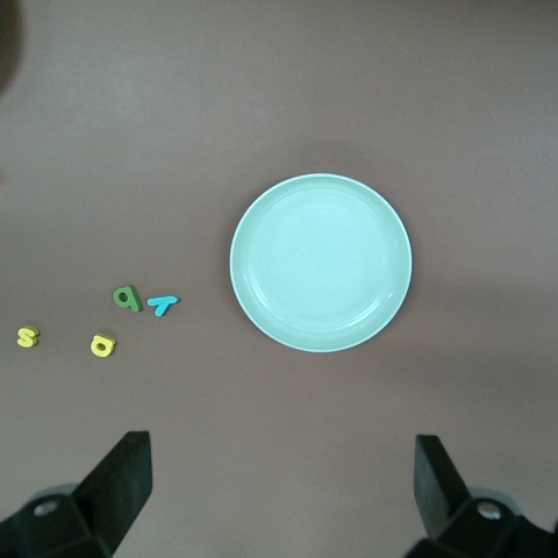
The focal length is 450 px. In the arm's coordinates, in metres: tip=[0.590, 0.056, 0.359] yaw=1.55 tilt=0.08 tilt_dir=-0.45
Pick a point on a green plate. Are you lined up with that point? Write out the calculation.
Green plate: pixel (320, 262)
Where the gripper would land: (315, 273)
Offset right in the picture ≈ 0.006 m
Offset up in the picture ≈ 0.013 m
Picture right, in the arm's axes = (cos(yaw), sin(yaw)) = (cos(1.55), sin(1.55)) = (0.021, 1.000)
Picture up, in the arm's axes = (-sin(yaw), cos(yaw)) = (-1.000, 0.021)
Move = offset right × picture right + offset up × picture up = 0.006 × (0.021, 1.000) + 0.013 × (-1.000, 0.021) = (-0.013, 0.006) m
New position = tip + move = (0.590, 0.056) + (-0.013, 0.006) = (0.577, 0.062) m
Length of the move = √((-0.013)² + 0.006²) = 0.014 m
Lined up (within 0.02 m)? 0.014 < 0.02, so yes
